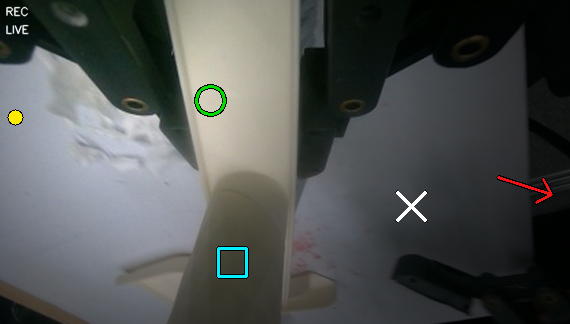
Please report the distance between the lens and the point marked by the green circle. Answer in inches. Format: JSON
{"value_in": 3.0}
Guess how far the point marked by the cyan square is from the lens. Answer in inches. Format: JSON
{"value_in": 3.1}
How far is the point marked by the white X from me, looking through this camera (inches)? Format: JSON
{"value_in": 8.3}
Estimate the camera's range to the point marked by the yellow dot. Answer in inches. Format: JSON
{"value_in": 7.2}
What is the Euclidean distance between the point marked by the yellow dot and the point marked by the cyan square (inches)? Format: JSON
{"value_in": 7.6}
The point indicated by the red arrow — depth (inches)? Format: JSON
{"value_in": 42.9}
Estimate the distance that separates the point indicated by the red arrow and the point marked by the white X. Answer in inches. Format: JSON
{"value_in": 49.4}
